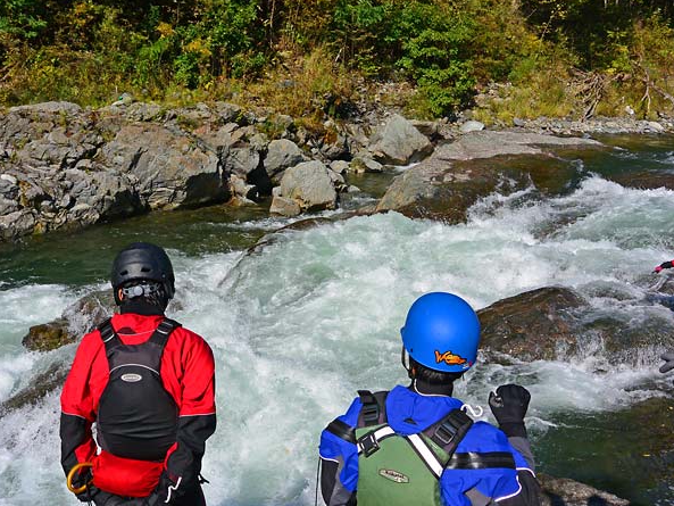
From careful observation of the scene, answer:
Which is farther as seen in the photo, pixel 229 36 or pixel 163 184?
pixel 229 36

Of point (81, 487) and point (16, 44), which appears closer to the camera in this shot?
point (81, 487)

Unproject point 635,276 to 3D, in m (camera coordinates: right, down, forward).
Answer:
(4.16, 0.33, 8.27)

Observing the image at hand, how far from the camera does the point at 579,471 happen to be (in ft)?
16.4

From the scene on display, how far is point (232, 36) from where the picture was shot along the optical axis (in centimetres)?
1701

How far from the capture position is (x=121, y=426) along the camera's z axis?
260 centimetres

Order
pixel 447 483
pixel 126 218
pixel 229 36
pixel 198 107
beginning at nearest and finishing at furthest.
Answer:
1. pixel 447 483
2. pixel 126 218
3. pixel 198 107
4. pixel 229 36

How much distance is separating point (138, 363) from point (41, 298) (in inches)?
261

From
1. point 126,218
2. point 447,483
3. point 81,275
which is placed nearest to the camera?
point 447,483

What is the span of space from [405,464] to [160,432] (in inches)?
48.8

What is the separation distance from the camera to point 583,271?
28.3ft

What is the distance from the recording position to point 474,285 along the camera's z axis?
849 centimetres

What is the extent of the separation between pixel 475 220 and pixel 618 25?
19204 mm

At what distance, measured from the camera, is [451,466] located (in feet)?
6.03

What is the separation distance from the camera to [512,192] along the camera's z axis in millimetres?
11796

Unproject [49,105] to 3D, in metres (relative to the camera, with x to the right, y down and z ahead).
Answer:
(-5.76, -2.97, 12.30)

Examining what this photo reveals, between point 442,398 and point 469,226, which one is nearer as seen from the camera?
point 442,398

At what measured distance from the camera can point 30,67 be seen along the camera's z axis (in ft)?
46.3

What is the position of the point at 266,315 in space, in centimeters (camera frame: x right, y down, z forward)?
(-93, 83, 801)

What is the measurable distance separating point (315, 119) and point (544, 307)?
10.1m

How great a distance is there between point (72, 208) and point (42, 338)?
4.31 m

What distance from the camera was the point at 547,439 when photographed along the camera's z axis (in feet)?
17.9

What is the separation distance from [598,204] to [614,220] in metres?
1.01
